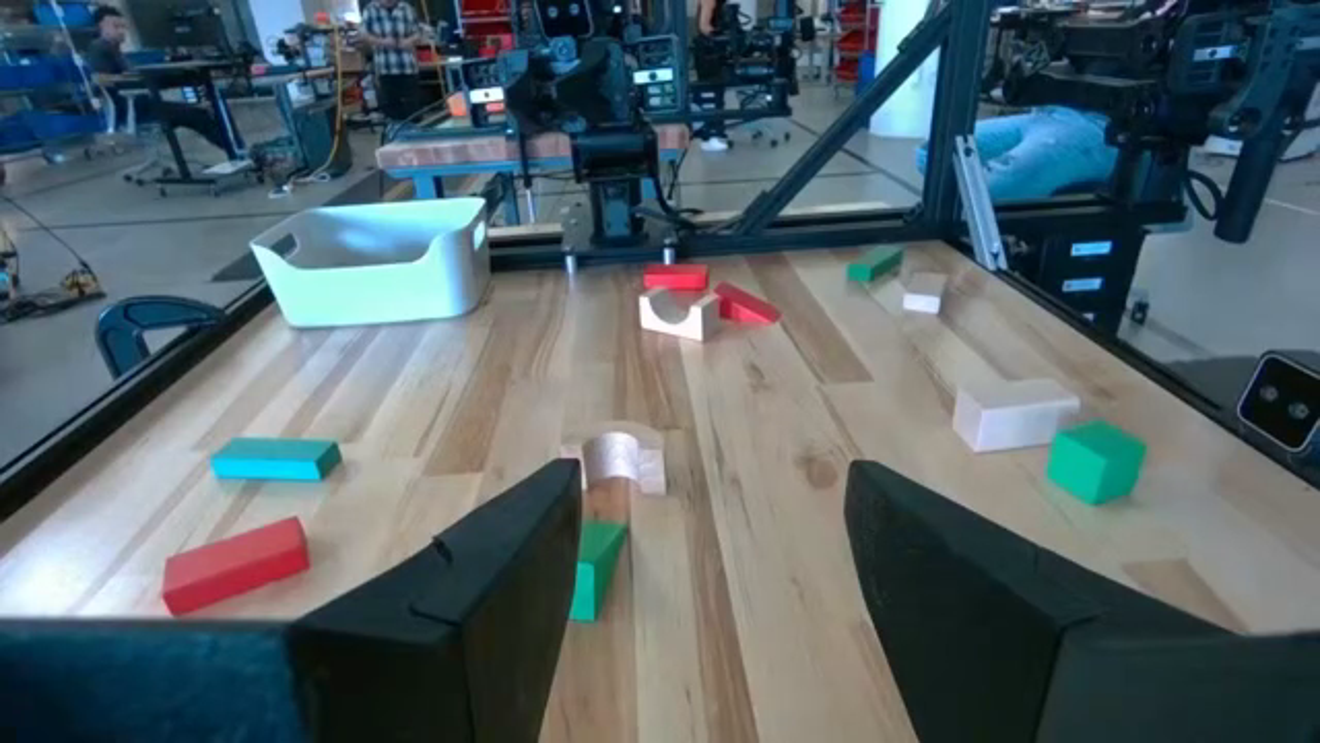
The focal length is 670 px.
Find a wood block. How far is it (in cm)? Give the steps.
Position in the image: (1011, 413)
Edge pixels: (1014, 383), (1019, 446)
Apparent size = √((1019 - 1014)² + (446 - 383)²) = 63 px
True size ≈ 3.8 cm
Distance from the camera = focal length · true size / apparent size = 670 · 3.8 / 63 = 40.4 cm
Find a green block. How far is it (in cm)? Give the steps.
Position in the image: (1098, 453)
Edge pixels: (1078, 495), (1113, 425)
Apparent size = √((1113 - 1078)² + (495 - 425)²) = 78 px
True size ≈ 4.3 cm
Distance from the camera = focal length · true size / apparent size = 670 · 4.3 / 78 = 36.9 cm
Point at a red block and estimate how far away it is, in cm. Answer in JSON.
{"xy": [217, 570], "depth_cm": 32.0}
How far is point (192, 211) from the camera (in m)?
4.29
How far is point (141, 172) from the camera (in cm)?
476.4
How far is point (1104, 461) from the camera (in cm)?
33.9
